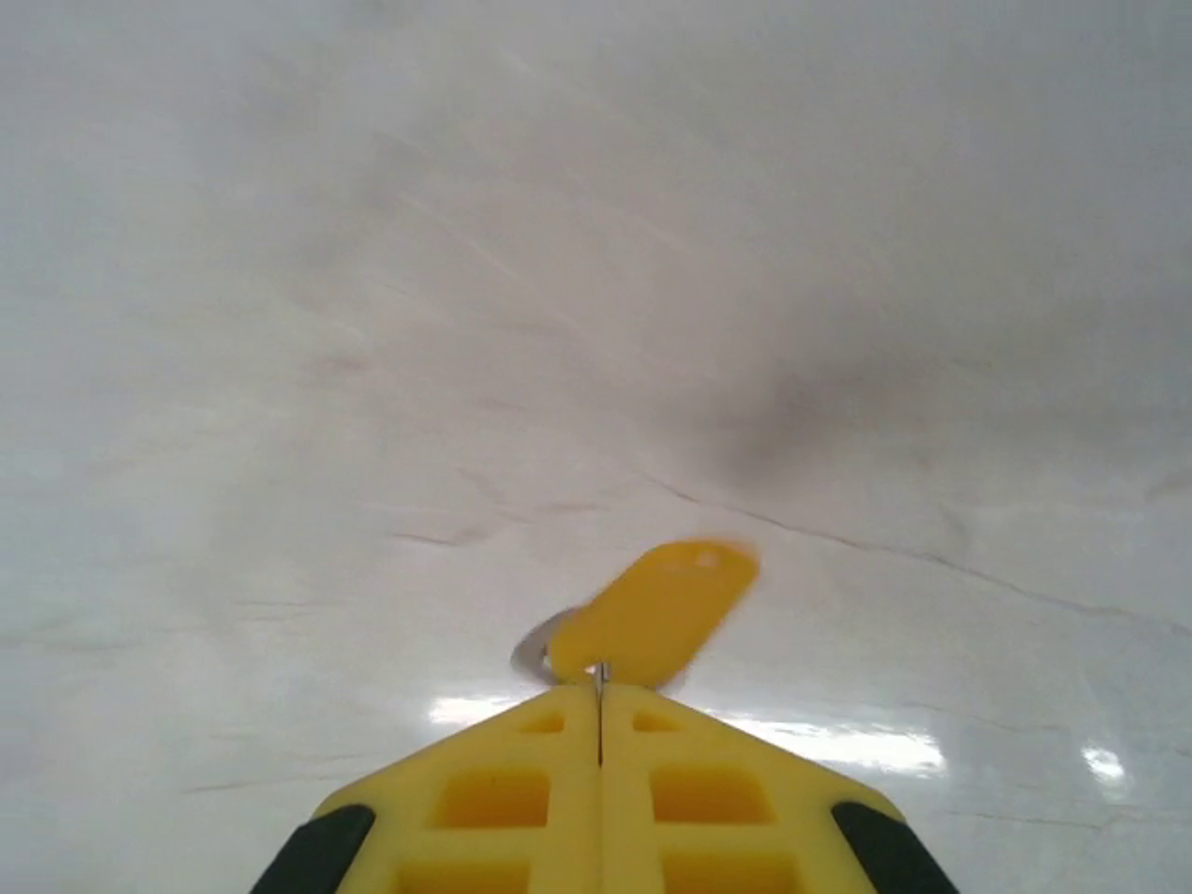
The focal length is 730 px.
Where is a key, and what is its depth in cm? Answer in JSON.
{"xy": [656, 604], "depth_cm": 16.1}
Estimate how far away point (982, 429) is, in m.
0.136
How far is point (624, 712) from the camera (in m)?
0.082
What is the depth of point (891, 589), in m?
0.145
